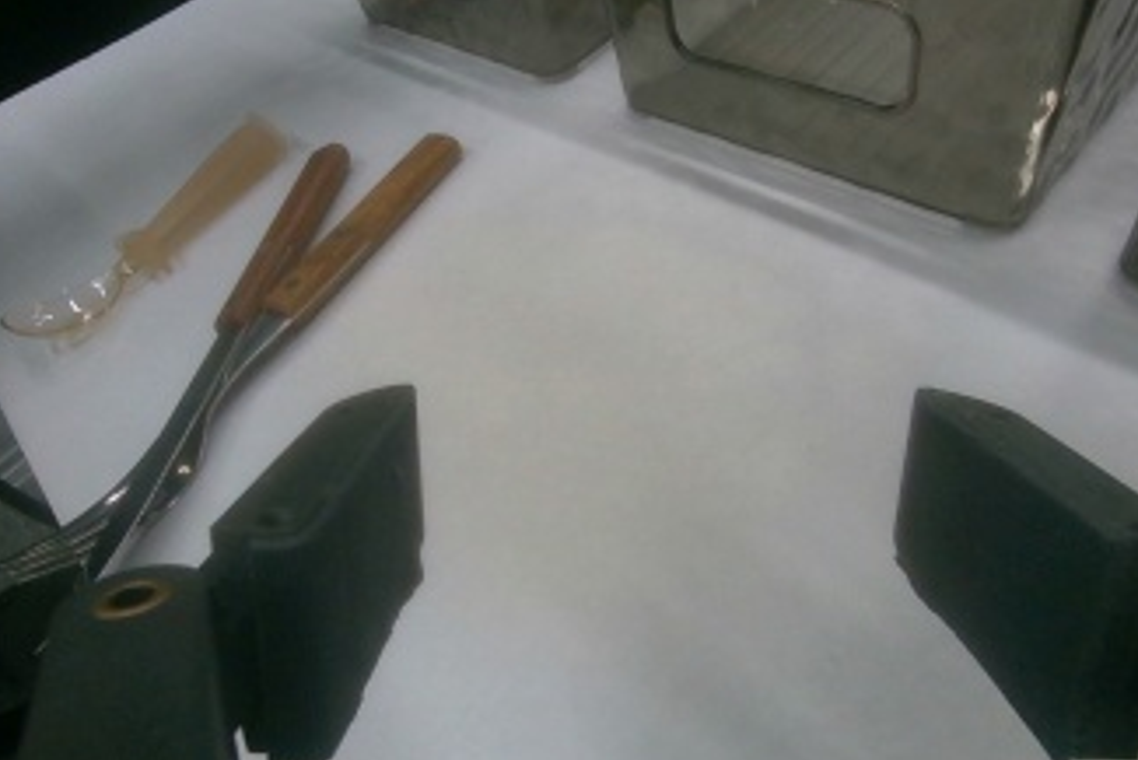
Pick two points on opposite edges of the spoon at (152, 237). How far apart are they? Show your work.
Actual span ≈ 12.5 cm
Edge pixels: (32, 334), (281, 135)
Apparent span = √((281 − 32)² + (334 − 135)²) = 319 px
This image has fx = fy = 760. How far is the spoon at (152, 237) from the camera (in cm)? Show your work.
Distance from the camera = focal length × actual span / apparent span = 760 × 12.5 / 319 = 29.8 cm
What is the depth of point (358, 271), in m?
0.270
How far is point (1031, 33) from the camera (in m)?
0.173
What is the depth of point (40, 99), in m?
0.413
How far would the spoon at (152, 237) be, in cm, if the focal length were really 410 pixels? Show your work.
Distance from the camera = focal length × actual span / apparent span = 410 × 12.5 / 319 = 16.1 cm
